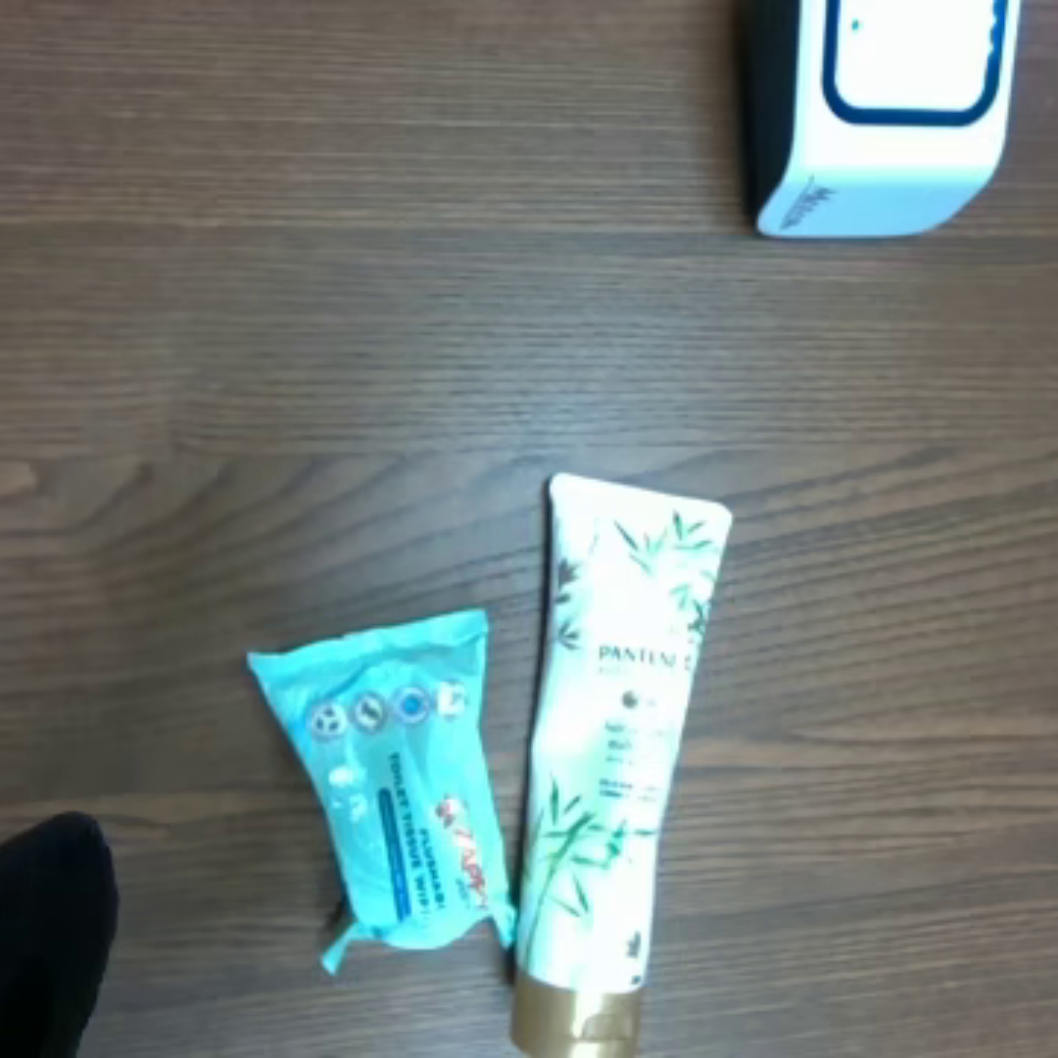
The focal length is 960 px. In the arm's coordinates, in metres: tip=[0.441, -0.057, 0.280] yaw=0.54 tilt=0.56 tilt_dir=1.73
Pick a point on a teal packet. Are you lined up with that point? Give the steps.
Teal packet: pixel (374, 692)
Going straight down, the gripper lands at: (432, 663)
Offset right in the picture ≈ -0.021 m
Offset up in the picture ≈ -0.010 m
Picture right, in the arm's axes = (cos(yaw), sin(yaw)) = (cos(0.54), sin(0.54)) = (0.858, 0.514)
Picture up, in the arm's axes = (-sin(yaw), cos(yaw)) = (-0.514, 0.858)
Move = offset right × picture right + offset up × picture up = -0.021 × (0.858, 0.514) + (-0.010) × (-0.514, 0.858) = (-0.013, -0.019) m
Target = tip + move = (0.441, -0.057) + (-0.013, -0.019) = (0.428, -0.076) m
Distance to move = √((-0.013)² + (-0.019)²) = 0.023 m
Lined up (within 0.02 m)? 0.023 ≥ 0.02, so no
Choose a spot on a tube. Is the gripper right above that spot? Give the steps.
Tube: pixel (636, 539)
Going straight down, the gripper lands at: (432, 663)
Offset right in the picture ≈ 0.077 m
Offset up in the picture ≈ 0.047 m
Picture right, in the arm's axes = (cos(yaw), sin(yaw)) = (cos(0.54), sin(0.54)) = (0.858, 0.514)
Picture up, in the arm's axes = (-sin(yaw), cos(yaw)) = (-0.514, 0.858)
Move = offset right × picture right + offset up × picture up = 0.077 × (0.858, 0.514) + 0.047 × (-0.514, 0.858) = (0.042, 0.080) m
Target = tip + move = (0.441, -0.057) + (0.042, 0.080) = (0.483, 0.023) m
Distance to move = √(0.042² + 0.080²) = 0.090 m
Lined up (within 0.02 m)? 0.090 ≥ 0.02, so no
